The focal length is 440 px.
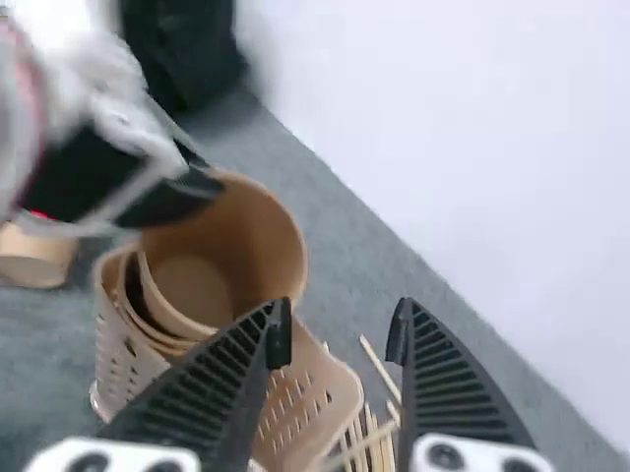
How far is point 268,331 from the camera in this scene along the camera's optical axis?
11.5cm

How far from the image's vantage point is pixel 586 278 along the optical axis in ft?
1.566

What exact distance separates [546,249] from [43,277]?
0.491m

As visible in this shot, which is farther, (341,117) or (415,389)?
(341,117)

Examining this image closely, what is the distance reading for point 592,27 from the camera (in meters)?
0.399

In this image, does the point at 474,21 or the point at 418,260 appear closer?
the point at 474,21

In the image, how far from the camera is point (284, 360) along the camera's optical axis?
119mm

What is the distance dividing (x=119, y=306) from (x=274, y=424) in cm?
14.9

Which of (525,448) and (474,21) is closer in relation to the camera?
(525,448)

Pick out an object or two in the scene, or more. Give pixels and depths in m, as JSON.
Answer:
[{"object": "beige slotted basket", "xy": [300, 407], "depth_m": 0.281}, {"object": "brown paper cup", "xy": [231, 247], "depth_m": 0.253}]

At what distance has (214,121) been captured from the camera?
2.145 feet

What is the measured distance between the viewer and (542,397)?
0.522m

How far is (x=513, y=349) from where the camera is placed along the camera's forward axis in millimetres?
558

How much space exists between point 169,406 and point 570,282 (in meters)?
0.501

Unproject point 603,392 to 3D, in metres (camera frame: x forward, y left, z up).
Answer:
(0.505, -0.316, -0.178)

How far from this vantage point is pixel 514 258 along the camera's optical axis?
51.8 cm

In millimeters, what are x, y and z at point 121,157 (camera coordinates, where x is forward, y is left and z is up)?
(148, 68, 26)

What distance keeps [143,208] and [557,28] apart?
16.55 inches
